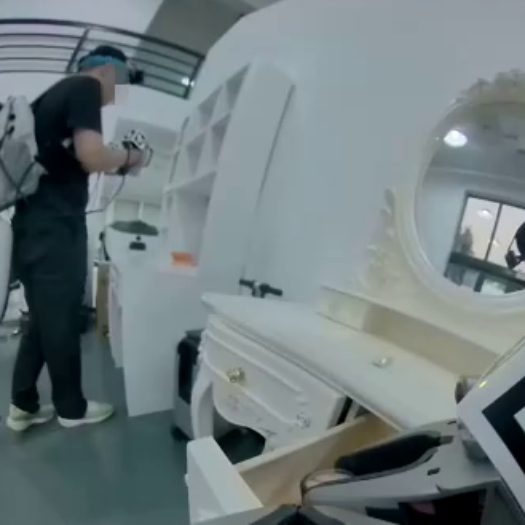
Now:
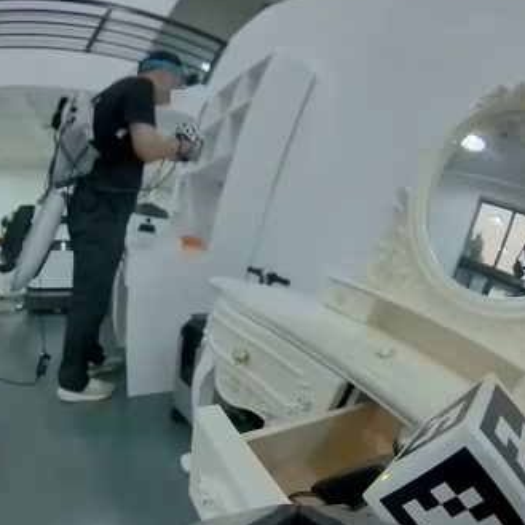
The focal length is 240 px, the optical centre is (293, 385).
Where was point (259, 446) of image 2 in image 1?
[254, 475]
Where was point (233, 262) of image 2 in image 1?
[224, 276]
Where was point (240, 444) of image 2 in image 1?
[234, 477]
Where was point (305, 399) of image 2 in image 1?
[304, 416]
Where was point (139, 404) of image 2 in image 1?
[140, 424]
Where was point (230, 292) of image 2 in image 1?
[221, 309]
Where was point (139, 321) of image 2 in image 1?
[135, 341]
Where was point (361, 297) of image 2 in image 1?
[355, 304]
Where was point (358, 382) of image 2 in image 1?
[356, 395]
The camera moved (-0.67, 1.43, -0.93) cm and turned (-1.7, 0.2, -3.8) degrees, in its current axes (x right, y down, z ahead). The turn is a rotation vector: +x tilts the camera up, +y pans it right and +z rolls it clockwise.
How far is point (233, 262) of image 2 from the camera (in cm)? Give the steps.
Match in image 1: (224, 276)
Lens distortion: too large to triangulate
Depth by eye ≈ 112.2 cm
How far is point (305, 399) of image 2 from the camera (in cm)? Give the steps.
Match in image 1: (304, 416)
Lens distortion: small
Without the rotation = (304, 416) rotated by (1.7, -0.2, 3.8) degrees = (301, 409)
Shift in y = 409 - 399 = 10 px
Pixels from centre = 409 - 385 = 24 px
Depth = (focal length × move down - pixels from centre × move ahead) / shift = (240 × 1.43 - 24 × (-0.93)) / 10 = (343.2 - (-22.32)) / 10 = 365.52 / 10 = 36.6 cm
